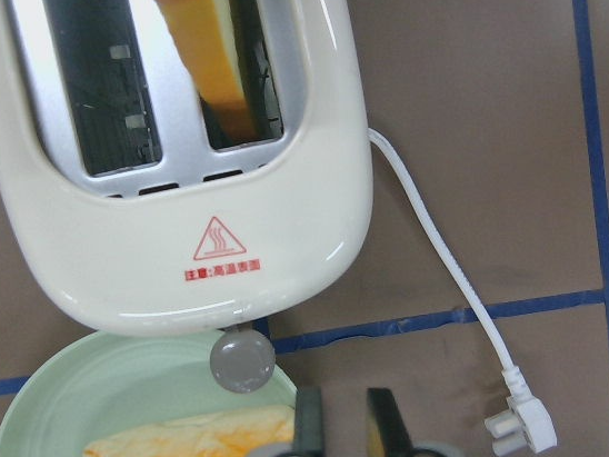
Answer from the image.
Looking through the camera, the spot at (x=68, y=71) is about 18 cm away.
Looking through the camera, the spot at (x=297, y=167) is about 17 cm away.
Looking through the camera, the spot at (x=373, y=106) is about 33 cm away.
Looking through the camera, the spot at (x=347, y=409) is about 33 cm away.
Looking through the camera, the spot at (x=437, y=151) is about 33 cm away.
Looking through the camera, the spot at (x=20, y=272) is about 32 cm away.
